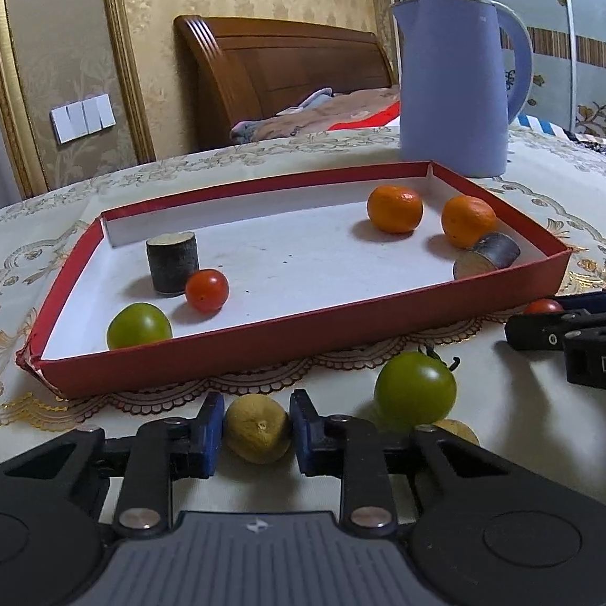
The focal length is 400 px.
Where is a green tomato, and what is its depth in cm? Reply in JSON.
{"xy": [141, 324], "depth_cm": 18.8}
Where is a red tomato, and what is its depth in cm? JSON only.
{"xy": [205, 290], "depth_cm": 22.6}
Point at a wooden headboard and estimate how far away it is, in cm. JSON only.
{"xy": [258, 66], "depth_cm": 122.5}
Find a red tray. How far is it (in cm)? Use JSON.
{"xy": [317, 281], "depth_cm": 25.1}
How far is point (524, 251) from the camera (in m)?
0.233
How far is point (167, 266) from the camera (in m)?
0.251
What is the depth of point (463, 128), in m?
0.377
